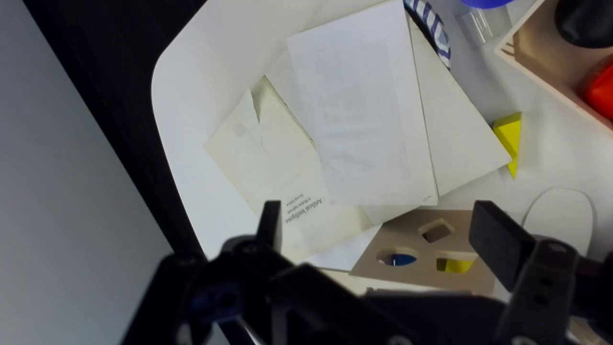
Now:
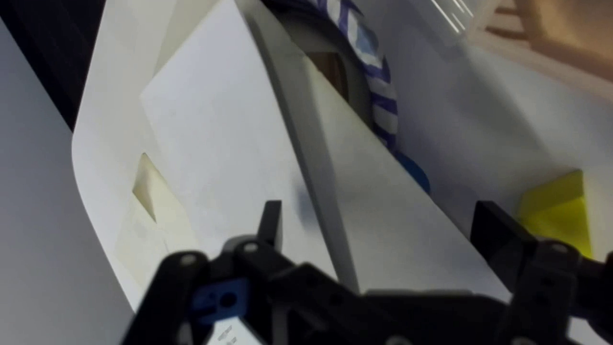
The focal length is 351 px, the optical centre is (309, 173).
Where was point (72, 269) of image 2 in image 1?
[53, 178]
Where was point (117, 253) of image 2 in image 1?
[207, 146]
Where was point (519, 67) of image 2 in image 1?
[506, 63]
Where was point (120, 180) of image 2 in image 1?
[208, 94]
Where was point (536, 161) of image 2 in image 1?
[503, 107]
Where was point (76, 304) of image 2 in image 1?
[59, 211]
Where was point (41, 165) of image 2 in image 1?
[16, 70]
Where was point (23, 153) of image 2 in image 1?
out of view
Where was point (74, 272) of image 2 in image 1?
[56, 182]
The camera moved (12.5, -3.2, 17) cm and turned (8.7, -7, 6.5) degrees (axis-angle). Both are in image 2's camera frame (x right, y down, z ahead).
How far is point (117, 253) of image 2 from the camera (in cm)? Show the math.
Same point in image 1: (207, 146)
Lens distortion: small
Without the rotation = (207, 146) rotated by (-8.7, 7, -6.5) degrees = (253, 208)
Parallax in x = 253 - 117 = 136 px
Pixels from centre = 253 - 309 = -56 px
Depth = (focal length · move right - pixels from centre · move ahead) / parallax = (351 · 12.5 - (-56) · 17) / 136 = (4387.5 - (-952)) / 136 = 5339.5 / 136 = 39.3 cm
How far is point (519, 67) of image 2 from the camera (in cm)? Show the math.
Same point in image 1: (506, 63)
Lens distortion: small
Without the rotation = (506, 63) rotated by (-8.7, 7, -6.5) degrees = (545, 89)
Parallax in x = 545 - 519 = 26 px
Pixels from centre = 545 - 309 = 236 px
Depth = (focal length · move right - pixels from centre · move ahead) / parallax = (351 · 12.5 - 236 · 17) / 26 = (4387.5 - 4012) / 26 = 375.5 / 26 = 14.4 cm
